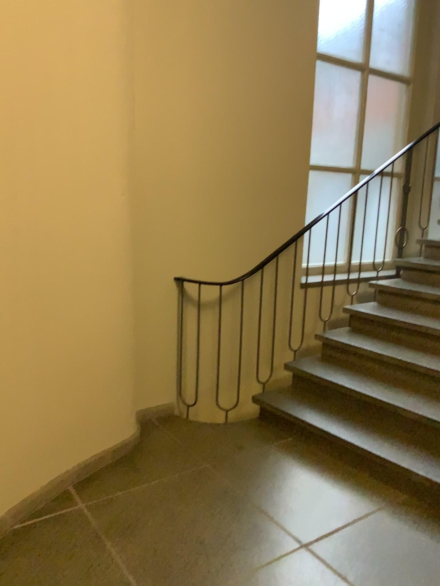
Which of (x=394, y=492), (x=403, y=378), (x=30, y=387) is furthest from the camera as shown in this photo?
(x=403, y=378)

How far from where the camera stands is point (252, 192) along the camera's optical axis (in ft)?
11.0

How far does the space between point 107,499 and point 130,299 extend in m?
0.99

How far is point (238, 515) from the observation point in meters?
2.19

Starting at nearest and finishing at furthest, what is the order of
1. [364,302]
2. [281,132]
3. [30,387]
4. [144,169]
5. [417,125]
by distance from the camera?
[30,387]
[144,169]
[281,132]
[364,302]
[417,125]

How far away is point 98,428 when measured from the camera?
100 inches

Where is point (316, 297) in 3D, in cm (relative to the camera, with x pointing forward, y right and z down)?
(387, 77, 9)

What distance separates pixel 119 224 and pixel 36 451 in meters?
1.14

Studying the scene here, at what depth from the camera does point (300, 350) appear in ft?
12.3

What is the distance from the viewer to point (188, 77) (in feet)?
9.62

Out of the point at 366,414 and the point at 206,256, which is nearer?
the point at 366,414

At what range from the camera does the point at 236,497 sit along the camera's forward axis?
7.64 feet

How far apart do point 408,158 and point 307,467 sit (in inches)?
127

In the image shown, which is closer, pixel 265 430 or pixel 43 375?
pixel 43 375

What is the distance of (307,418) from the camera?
2.85 metres

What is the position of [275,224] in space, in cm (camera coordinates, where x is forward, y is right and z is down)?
(352, 40, -45)

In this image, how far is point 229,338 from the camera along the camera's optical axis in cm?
345

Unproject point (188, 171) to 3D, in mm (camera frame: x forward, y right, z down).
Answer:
(3033, -194, -715)

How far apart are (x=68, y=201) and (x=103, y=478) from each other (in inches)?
53.7

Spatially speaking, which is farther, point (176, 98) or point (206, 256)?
point (206, 256)

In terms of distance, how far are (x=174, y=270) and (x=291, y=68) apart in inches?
64.8

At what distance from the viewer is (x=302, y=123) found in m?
3.53

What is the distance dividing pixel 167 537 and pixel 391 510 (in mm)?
1049
